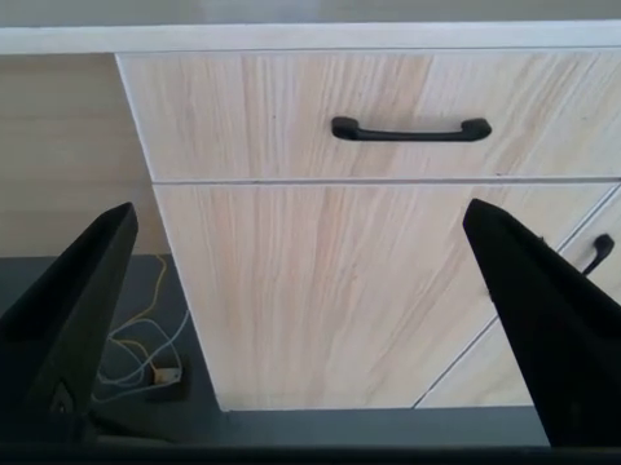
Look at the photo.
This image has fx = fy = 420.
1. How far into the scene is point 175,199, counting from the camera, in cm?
43 cm
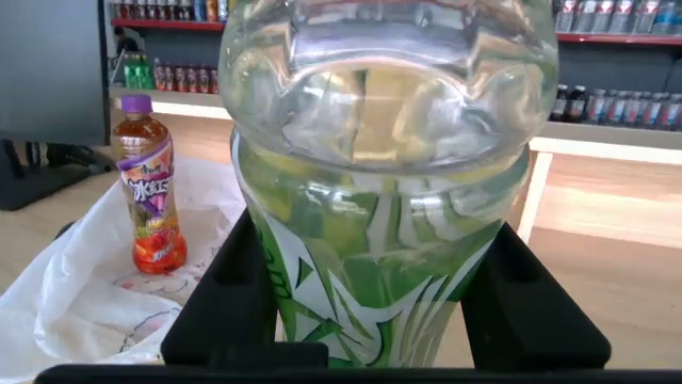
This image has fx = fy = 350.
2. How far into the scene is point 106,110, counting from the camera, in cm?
60 cm
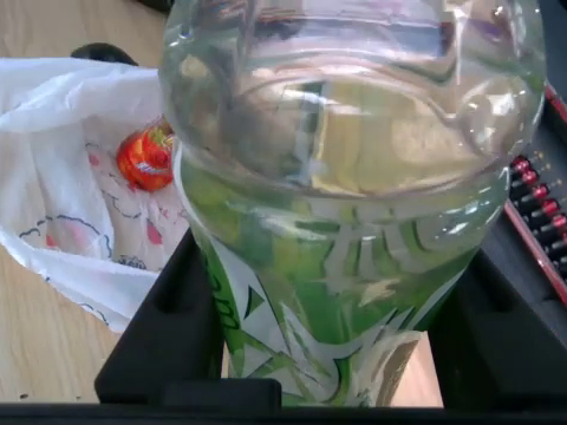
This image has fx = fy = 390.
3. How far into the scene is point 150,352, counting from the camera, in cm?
7 cm
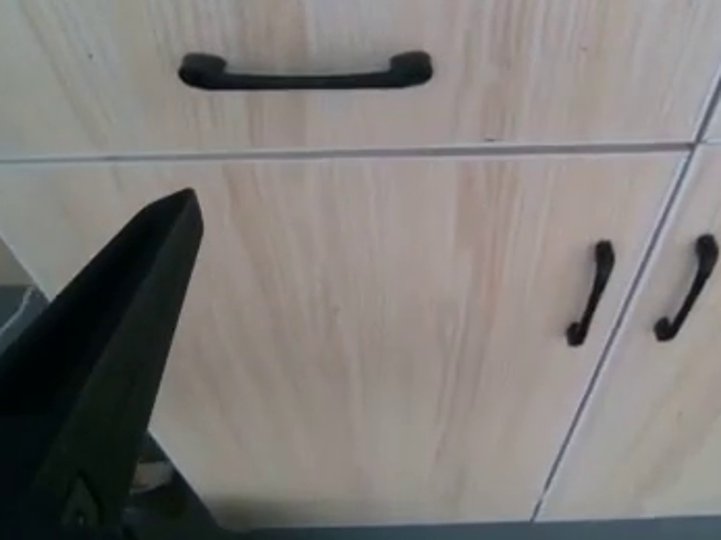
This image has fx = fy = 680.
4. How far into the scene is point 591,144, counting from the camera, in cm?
43 cm
